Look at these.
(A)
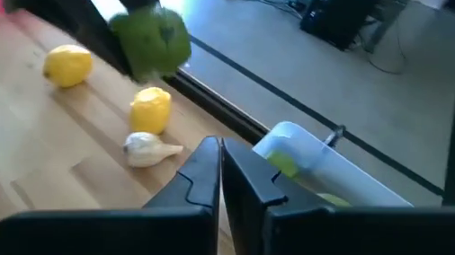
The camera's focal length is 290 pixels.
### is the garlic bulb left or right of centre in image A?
left

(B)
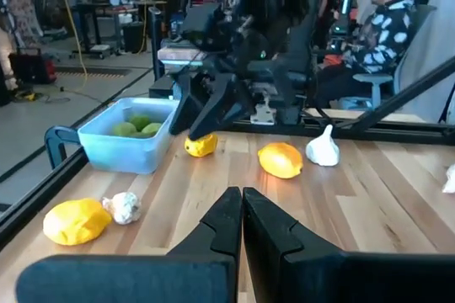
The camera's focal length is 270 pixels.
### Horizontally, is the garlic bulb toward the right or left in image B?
right

